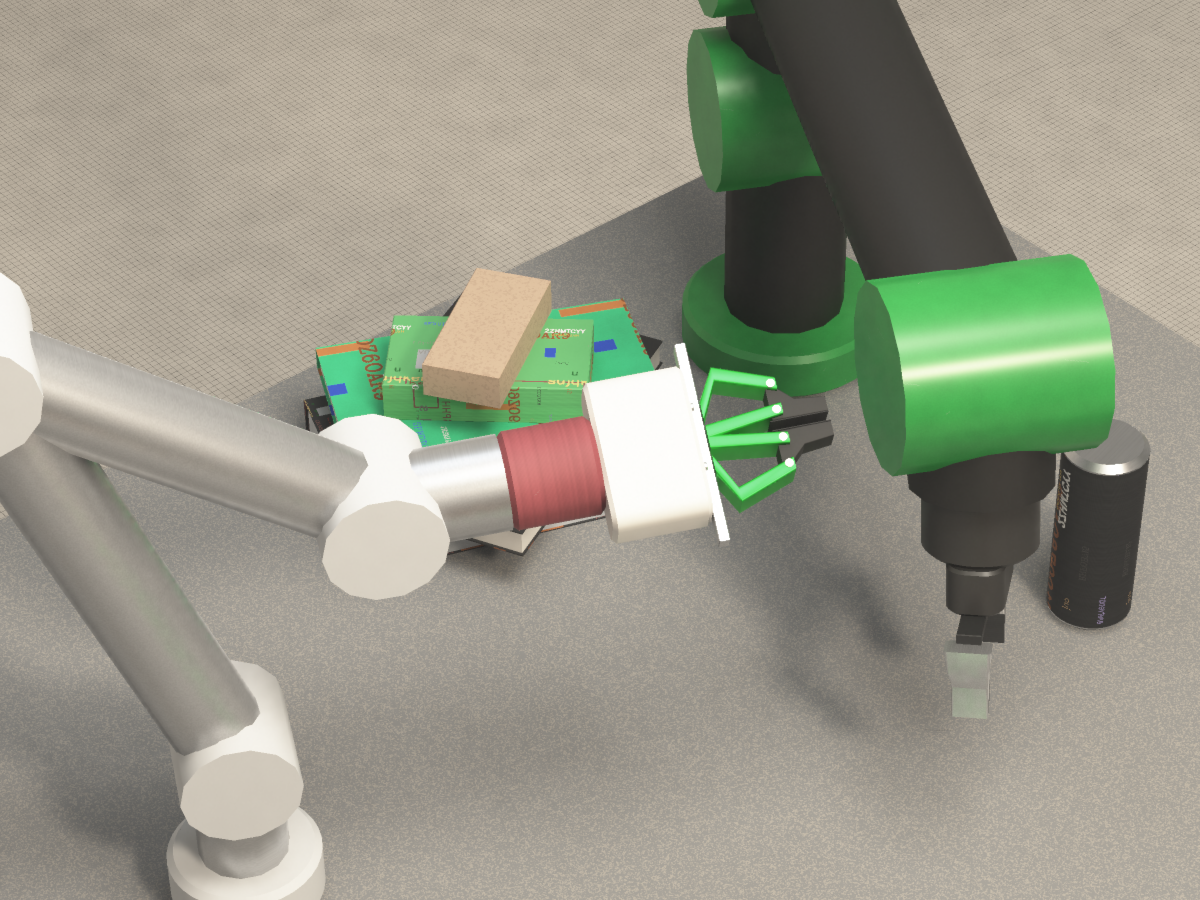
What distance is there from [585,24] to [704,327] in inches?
82.96

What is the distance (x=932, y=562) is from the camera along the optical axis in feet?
6.84

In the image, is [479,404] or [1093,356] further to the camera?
[479,404]

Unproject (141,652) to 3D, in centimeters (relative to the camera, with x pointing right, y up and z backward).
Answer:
(-24.1, -10.6, -170.9)

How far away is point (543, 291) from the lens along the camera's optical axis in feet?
6.91

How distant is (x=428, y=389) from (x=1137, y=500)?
1.472 feet

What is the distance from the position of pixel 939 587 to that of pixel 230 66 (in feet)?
7.61

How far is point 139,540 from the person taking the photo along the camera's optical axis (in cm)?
168.4

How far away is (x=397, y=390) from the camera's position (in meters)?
2.08

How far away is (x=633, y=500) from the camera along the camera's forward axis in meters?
1.71

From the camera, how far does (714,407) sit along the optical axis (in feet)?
7.25

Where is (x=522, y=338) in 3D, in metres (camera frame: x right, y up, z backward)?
(-0.049, 0.071, -2.075)

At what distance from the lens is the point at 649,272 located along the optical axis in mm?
2329

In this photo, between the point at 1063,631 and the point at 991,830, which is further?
the point at 1063,631

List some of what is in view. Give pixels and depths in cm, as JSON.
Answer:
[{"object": "can", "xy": [1098, 529], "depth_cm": 197.6}]

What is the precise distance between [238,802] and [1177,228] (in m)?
2.35

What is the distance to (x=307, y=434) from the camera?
5.543 ft

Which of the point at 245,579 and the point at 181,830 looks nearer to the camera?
the point at 181,830
